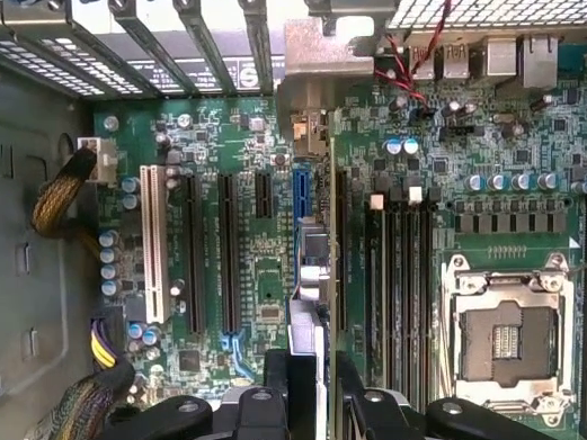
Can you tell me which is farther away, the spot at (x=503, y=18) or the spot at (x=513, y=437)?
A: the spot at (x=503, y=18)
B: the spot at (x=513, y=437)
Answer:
A
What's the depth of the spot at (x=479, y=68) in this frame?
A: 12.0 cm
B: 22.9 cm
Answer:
B
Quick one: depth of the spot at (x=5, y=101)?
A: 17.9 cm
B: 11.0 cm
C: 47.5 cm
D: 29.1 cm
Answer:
A
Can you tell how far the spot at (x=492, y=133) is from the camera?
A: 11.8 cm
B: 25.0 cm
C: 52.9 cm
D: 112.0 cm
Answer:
B
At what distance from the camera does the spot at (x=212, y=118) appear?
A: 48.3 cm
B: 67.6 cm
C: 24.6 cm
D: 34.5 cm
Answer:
C
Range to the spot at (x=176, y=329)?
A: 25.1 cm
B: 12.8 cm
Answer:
A
